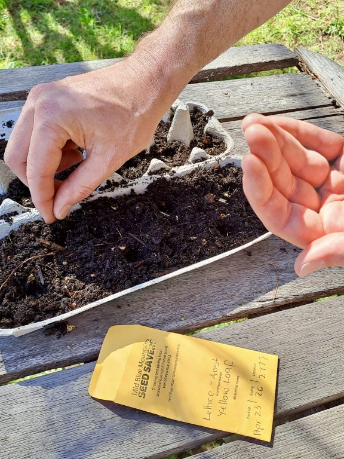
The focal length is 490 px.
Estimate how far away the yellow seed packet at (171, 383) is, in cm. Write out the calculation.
Endpoints: (97, 358), (275, 399)
Actual span ≈ 14.9 cm
Span in the image = √((275 - 97)² + (399 - 358)²) = 183 px
Distance = focal length × actual span / span in the image = 490 × 14.9 / 183 = 39.9 cm
